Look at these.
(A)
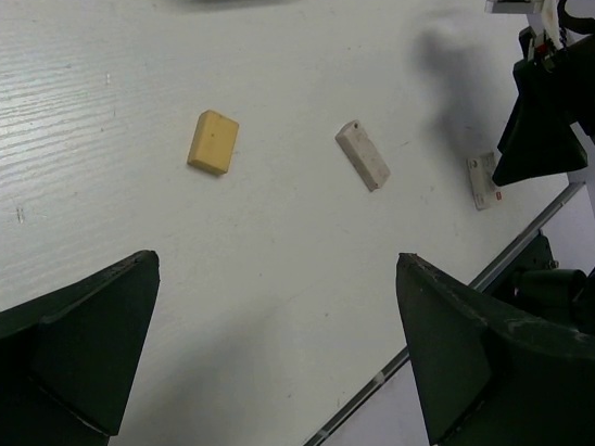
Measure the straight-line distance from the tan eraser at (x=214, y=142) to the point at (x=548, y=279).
14.8 inches

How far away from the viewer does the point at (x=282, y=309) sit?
11.2 inches

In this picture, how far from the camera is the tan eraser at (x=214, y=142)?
9.7 inches

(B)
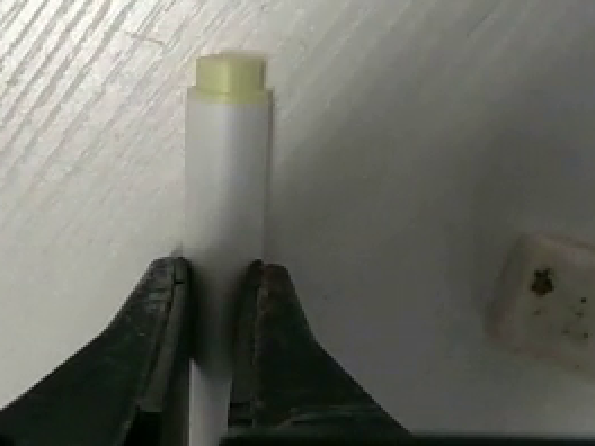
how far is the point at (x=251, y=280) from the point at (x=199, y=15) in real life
1.7 inches

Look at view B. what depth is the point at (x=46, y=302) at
6.0 inches

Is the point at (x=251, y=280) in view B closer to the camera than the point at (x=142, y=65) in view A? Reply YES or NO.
YES

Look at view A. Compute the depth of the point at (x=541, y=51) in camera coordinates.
13.0 inches

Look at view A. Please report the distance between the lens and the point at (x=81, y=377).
3.8 inches

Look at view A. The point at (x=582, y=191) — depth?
25.2 inches

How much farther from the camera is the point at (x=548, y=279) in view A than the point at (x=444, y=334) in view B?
11.1 inches

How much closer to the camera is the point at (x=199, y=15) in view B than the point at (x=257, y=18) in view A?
5.8 inches

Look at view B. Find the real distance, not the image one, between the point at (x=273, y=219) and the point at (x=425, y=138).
1.1 inches

